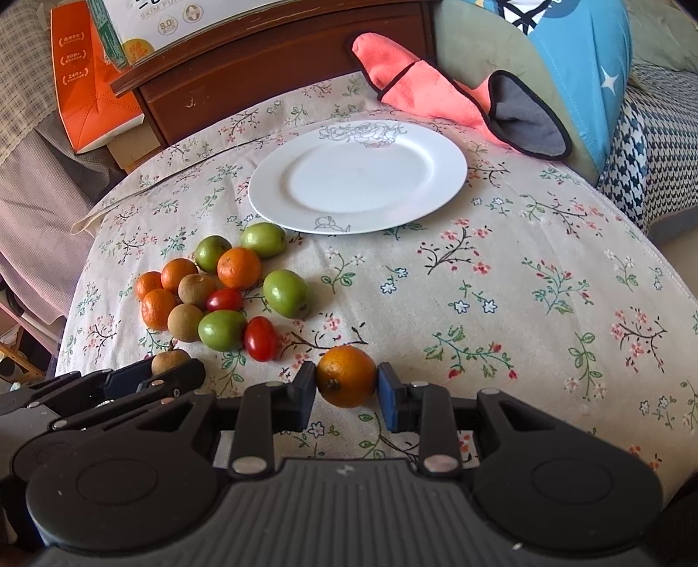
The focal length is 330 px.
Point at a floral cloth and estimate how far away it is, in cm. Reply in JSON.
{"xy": [502, 283], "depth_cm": 19.8}
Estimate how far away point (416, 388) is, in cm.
10.1
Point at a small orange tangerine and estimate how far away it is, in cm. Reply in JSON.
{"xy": [346, 375], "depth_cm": 13.1}
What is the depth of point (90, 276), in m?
0.31
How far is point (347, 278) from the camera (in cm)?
21.9
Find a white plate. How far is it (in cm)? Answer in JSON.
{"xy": [357, 174], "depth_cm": 29.2}
